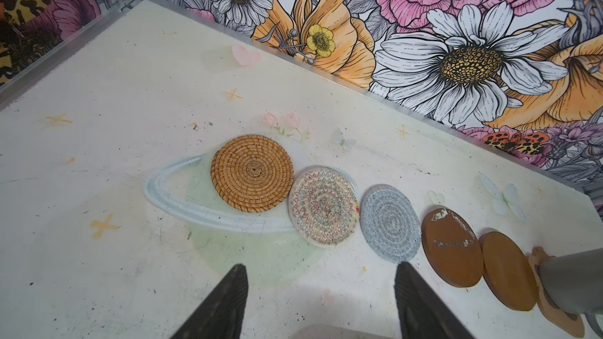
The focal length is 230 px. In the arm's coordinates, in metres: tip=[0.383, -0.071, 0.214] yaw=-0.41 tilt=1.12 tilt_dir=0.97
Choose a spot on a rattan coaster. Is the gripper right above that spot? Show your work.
Rattan coaster: pixel (252, 165)
Spot straight below the gripper: (254, 307)
Error right in the picture ≈ -0.028 m
Error up in the picture ≈ 0.154 m
Picture right, in the arm's axes = (cos(yaw), sin(yaw)) = (cos(-0.41), sin(-0.41)) = (0.917, -0.399)
Picture up, in the arm's axes = (-sin(yaw), cos(yaw)) = (0.399, 0.917)
Move = error right · picture right + error up · picture up = -0.028 · (0.917, -0.399) + 0.154 · (0.399, 0.917) = (0.036, 0.152) m
New position = tip + move = (0.383, -0.071) + (0.036, 0.152) = (0.419, 0.081) m
Distance to move = √(0.036² + 0.152²) = 0.156 m
Lined up (within 0.02 m)? 0.156 ≥ 0.02, so no
